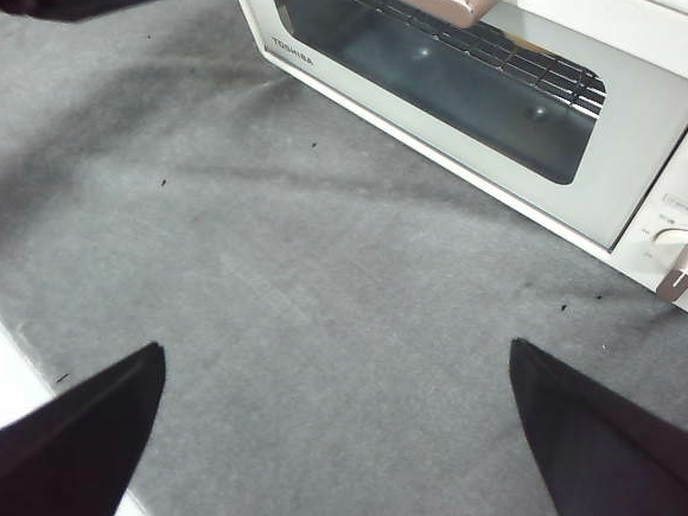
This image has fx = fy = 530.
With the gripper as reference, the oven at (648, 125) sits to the right.
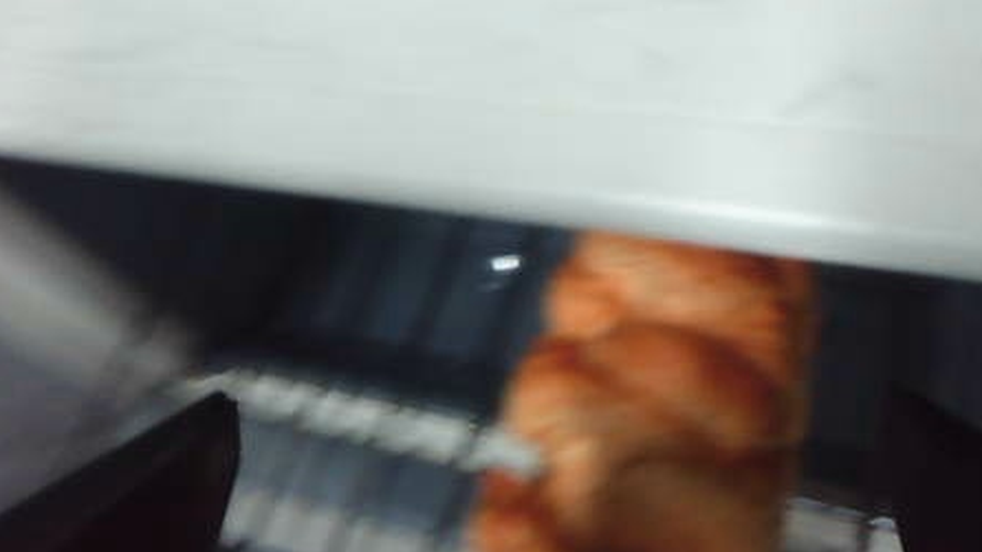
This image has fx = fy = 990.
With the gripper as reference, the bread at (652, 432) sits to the right.
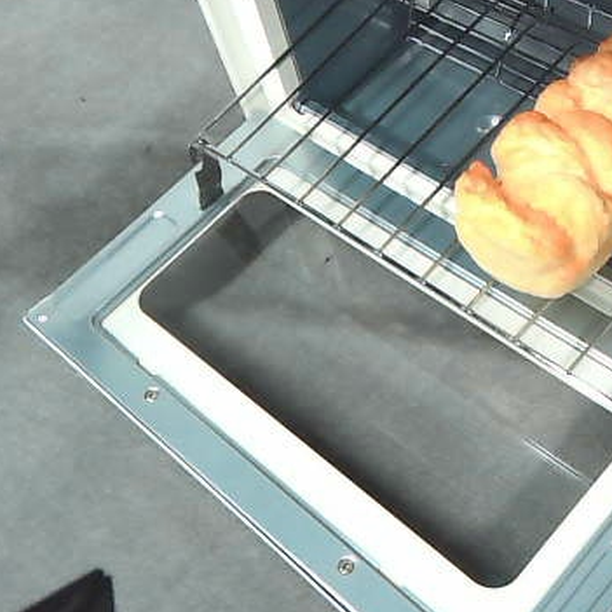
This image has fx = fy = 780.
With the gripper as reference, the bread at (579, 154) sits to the right.
